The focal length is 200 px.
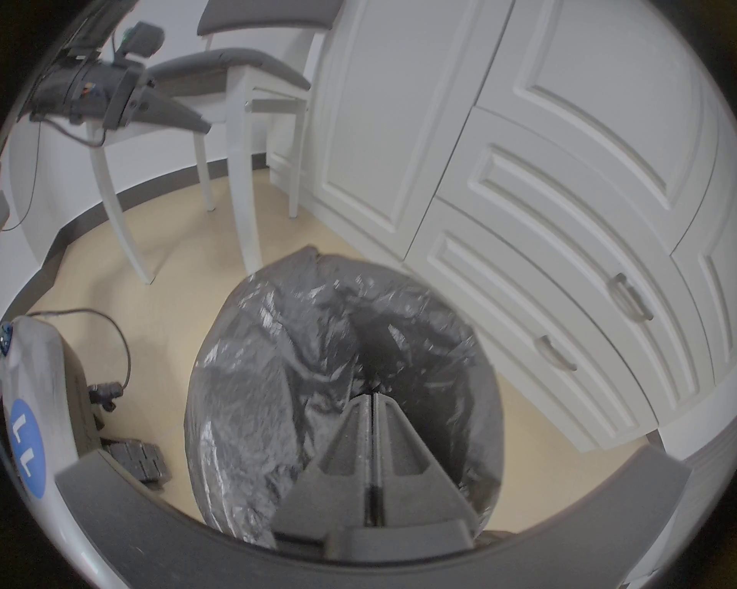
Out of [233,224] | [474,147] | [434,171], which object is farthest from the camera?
[233,224]

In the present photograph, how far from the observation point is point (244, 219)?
268 millimetres

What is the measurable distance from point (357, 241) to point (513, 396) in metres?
0.600

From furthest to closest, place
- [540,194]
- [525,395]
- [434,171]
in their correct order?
[525,395], [434,171], [540,194]

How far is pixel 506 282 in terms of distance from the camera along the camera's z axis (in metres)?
0.336

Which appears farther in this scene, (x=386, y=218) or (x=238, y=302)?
(x=386, y=218)

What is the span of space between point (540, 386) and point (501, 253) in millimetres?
336

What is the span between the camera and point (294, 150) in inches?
19.17

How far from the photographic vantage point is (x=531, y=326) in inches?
12.93

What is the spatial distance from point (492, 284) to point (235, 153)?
0.479m

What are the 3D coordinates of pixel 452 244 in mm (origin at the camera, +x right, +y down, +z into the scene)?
(172, -103, 383)

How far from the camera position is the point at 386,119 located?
0.337 m

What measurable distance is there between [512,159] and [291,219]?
2.129 feet

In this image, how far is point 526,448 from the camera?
312 millimetres

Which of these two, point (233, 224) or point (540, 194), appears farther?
point (233, 224)

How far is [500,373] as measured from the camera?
0.430 m

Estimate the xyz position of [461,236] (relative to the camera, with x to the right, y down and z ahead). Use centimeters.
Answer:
(18.3, -11.6, 36.2)

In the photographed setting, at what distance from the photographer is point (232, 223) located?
56.3 centimetres

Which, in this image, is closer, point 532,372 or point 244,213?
point 244,213

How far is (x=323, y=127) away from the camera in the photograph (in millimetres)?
453

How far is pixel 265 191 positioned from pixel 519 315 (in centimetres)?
98.1

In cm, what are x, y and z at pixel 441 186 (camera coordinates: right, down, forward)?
(14.0, -20.8, 34.1)

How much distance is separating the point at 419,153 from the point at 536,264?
0.987 ft
